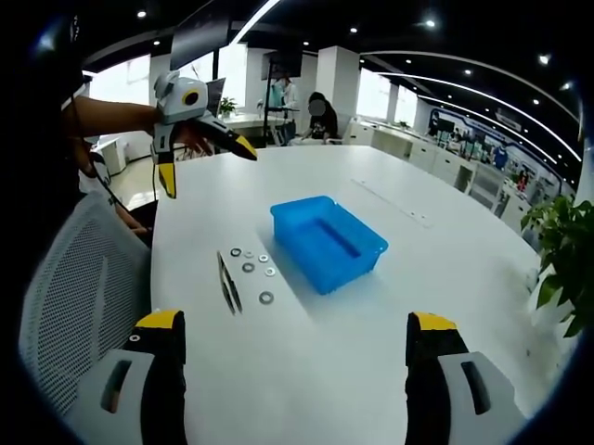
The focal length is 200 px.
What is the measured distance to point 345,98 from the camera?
3800 millimetres

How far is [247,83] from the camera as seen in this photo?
317.1cm

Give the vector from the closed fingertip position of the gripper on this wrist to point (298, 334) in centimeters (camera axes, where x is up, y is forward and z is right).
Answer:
(-6.4, 7.9, -0.5)

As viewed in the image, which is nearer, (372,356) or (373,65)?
(372,356)

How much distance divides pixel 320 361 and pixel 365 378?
56 millimetres

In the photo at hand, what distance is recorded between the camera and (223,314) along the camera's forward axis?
0.700 ft

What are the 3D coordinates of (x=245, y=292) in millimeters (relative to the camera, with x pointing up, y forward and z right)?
(-88, 246, -72)

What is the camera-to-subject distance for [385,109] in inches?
177.97

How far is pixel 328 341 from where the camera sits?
198 millimetres

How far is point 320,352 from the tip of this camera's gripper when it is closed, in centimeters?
10.2

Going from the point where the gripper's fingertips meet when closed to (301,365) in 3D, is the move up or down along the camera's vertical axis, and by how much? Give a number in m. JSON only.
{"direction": "down", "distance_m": 0.087}

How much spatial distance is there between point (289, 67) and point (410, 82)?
5173 mm

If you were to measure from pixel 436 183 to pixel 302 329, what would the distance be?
89.5 centimetres

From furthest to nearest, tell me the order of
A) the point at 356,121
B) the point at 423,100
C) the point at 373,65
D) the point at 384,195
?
the point at 423,100 > the point at 373,65 > the point at 356,121 > the point at 384,195

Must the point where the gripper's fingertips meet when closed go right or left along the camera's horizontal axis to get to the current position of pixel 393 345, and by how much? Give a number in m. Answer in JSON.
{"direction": "right", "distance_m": 0.112}

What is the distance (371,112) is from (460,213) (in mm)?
5152

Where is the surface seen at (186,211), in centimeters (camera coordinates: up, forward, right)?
(3.3, 39.1, -25.5)

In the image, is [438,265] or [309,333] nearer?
[309,333]

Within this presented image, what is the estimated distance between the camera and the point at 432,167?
2.049m

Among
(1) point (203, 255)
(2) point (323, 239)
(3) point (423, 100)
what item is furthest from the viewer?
(3) point (423, 100)

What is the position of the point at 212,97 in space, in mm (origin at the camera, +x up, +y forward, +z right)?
(637, 748, -430)

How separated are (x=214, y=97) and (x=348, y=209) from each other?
83.9 centimetres

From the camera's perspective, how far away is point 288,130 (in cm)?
234.1

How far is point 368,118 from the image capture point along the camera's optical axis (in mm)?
4460

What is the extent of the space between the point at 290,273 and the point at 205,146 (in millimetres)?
255

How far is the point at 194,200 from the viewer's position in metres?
0.431

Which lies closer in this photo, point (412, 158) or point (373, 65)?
point (412, 158)
